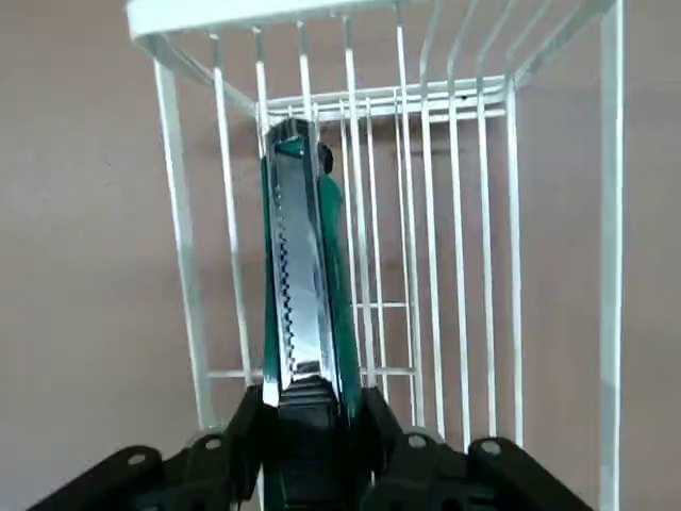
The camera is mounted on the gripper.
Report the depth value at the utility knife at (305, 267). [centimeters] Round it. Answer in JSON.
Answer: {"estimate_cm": 15}
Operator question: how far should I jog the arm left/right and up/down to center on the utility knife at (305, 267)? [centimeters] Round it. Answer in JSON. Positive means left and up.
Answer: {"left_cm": 0, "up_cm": 5}
